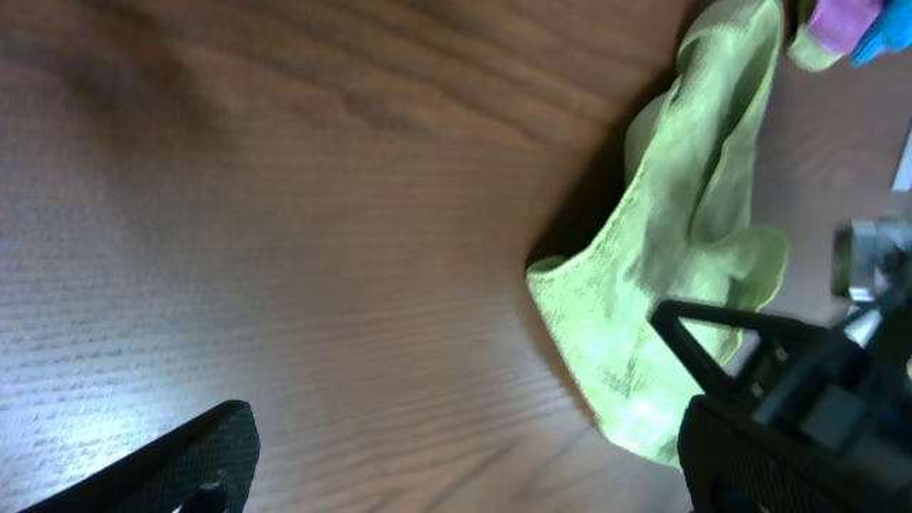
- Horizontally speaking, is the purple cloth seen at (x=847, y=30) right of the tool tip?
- yes
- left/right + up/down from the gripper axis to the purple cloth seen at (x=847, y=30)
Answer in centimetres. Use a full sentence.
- To line the gripper up with the purple cloth seen at (x=847, y=30) in its own frame, it should move 29.7 centimetres right and 7.4 centimetres up.
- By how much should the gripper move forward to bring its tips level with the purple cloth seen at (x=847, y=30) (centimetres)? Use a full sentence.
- The axial distance from the jaws to the purple cloth seen at (x=847, y=30) is 32.3 centimetres.
